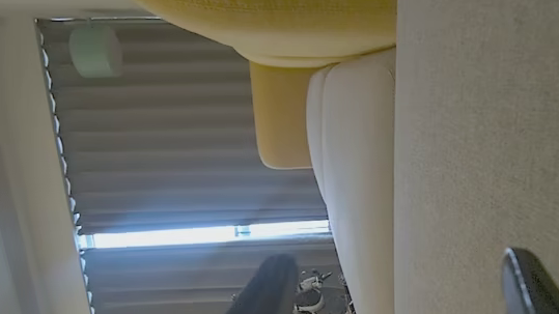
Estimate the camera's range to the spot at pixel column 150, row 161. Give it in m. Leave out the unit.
4.04
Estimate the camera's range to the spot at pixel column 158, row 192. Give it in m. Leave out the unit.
4.07
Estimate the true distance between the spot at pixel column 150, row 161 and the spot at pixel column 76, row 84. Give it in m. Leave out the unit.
0.70
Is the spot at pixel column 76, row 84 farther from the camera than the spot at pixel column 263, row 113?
yes
